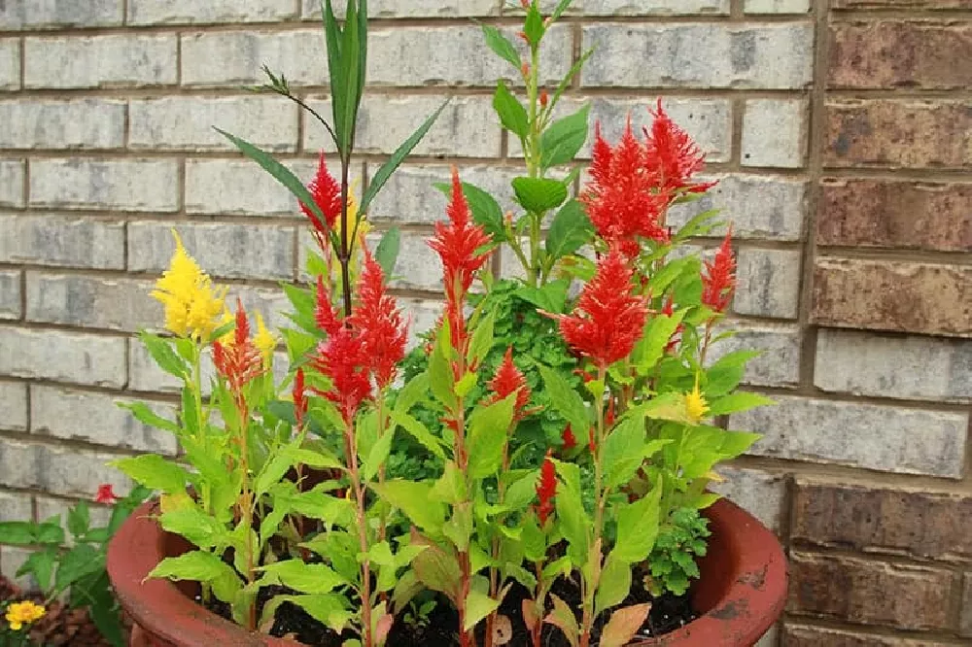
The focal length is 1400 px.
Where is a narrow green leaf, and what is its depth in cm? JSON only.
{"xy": [398, 159], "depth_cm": 91.9}
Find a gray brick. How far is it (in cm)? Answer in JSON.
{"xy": [700, 55], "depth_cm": 132.8}
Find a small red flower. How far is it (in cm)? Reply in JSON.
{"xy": [606, 314], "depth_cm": 82.0}
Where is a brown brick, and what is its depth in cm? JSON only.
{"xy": [869, 592], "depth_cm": 130.1}
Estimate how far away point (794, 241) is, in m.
1.309
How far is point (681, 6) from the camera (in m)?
1.330
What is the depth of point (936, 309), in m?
1.239
